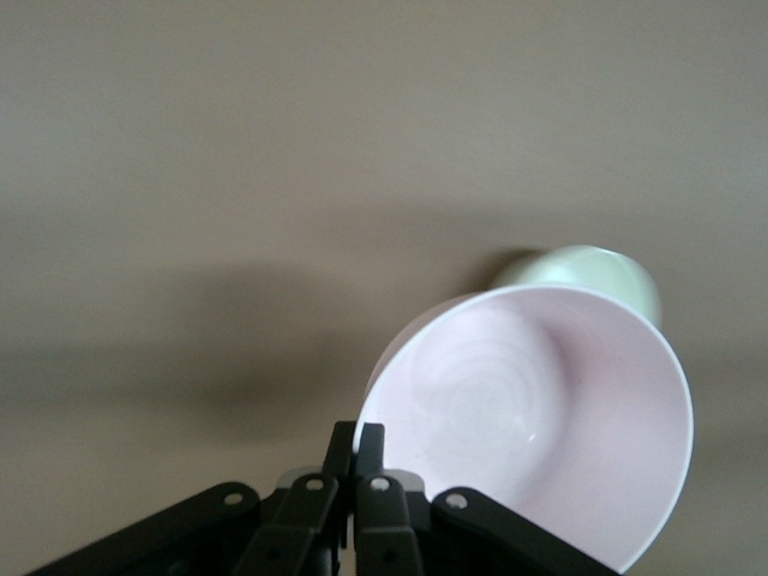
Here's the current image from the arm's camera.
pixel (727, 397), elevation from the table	0.0 centimeters
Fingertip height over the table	15.3 centimeters
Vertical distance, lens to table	29.9 centimeters
